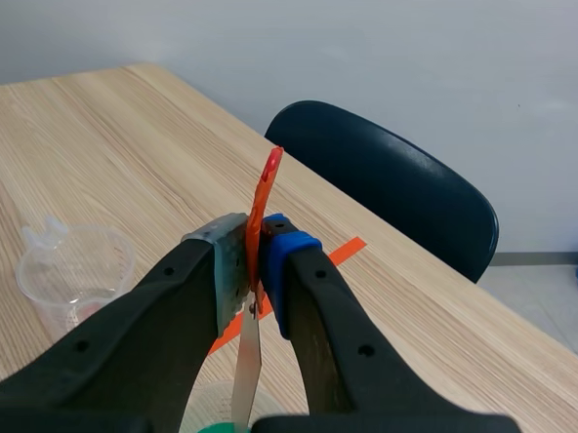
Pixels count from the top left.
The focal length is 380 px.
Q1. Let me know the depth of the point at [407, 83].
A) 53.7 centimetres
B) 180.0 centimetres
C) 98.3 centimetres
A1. C

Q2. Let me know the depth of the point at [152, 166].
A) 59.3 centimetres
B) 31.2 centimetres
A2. A

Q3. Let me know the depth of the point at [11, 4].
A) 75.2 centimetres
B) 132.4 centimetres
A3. A

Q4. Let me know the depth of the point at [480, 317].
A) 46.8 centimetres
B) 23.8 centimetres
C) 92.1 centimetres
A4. A

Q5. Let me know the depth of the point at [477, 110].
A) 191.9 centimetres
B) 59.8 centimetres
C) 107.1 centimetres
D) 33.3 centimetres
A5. C

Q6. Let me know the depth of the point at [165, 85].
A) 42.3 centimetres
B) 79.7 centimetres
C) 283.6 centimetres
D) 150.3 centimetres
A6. B

